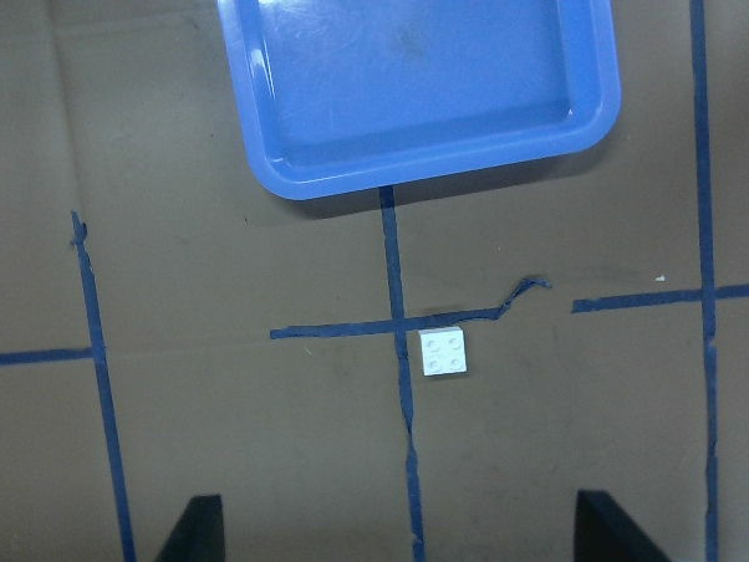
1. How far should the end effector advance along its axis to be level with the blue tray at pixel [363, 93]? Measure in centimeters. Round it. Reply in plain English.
The blue tray: 29 cm.
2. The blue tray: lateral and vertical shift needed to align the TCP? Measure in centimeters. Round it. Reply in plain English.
1 cm left and 19 cm up, roughly.
